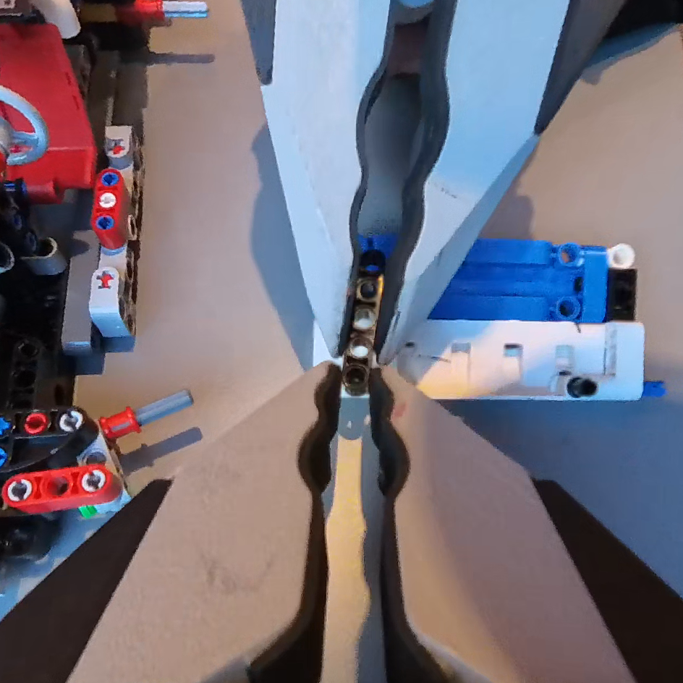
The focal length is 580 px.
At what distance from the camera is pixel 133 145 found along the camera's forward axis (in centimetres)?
20.2

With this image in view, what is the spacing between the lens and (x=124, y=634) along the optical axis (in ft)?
0.219

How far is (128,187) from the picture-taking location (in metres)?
0.195

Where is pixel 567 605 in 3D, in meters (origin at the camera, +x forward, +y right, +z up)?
(0.069, 0.029, -0.034)

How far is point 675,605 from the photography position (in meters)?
0.069

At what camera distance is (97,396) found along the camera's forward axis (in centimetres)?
17.1

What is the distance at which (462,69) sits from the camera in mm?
136

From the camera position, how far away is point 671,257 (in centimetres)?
20.4

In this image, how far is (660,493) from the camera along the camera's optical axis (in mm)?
162

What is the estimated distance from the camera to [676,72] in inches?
9.88
